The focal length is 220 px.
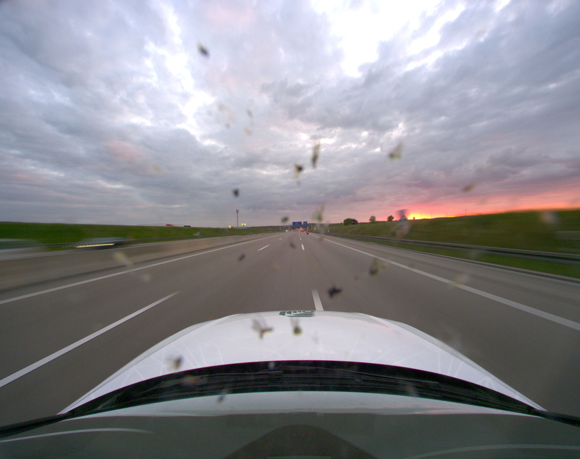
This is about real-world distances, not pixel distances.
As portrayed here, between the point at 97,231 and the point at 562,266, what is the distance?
48869 millimetres

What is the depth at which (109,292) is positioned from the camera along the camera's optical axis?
5493 millimetres

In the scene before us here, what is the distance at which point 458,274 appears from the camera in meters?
7.01

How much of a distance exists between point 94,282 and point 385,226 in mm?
29732

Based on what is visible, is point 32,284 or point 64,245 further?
point 64,245

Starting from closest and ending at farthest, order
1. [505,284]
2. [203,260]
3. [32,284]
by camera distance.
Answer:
[505,284], [32,284], [203,260]

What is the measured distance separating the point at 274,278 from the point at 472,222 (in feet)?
49.0

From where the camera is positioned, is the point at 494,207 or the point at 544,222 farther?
the point at 494,207

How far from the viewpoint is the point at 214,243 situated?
68.5 feet

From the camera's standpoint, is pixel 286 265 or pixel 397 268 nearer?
pixel 397 268

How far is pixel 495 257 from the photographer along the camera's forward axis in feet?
31.5

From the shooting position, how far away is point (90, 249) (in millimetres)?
9104

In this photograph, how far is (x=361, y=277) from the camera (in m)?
6.92

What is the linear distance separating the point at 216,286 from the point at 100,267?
6.20 meters

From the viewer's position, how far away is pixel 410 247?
15566 millimetres

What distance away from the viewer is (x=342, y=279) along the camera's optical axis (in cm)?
662

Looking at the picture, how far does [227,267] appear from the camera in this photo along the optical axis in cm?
912

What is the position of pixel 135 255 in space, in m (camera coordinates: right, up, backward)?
(-7.85, -1.32, -10.70)

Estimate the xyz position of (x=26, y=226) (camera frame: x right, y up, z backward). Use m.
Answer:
(-32.49, 0.22, -26.30)

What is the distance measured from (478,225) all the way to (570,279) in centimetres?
904

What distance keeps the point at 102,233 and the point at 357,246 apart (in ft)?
131

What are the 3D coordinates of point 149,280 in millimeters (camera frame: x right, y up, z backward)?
(-4534, -1629, -6797)

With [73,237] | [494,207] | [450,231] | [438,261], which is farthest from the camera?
[73,237]
